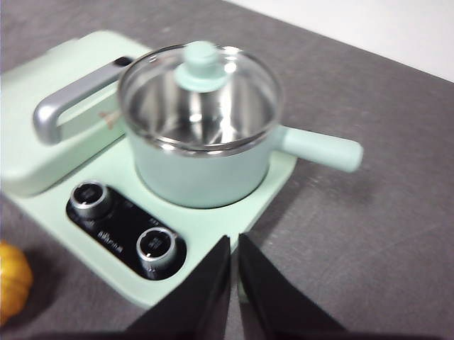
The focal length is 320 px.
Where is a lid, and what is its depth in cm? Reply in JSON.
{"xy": [196, 109], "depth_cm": 34.6}
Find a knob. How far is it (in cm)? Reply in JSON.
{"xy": [90, 200], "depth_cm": 30.0}
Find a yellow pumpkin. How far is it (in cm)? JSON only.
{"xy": [16, 276], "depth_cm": 28.6}
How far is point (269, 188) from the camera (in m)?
0.35
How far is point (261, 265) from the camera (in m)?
0.09
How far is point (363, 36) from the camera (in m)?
0.64
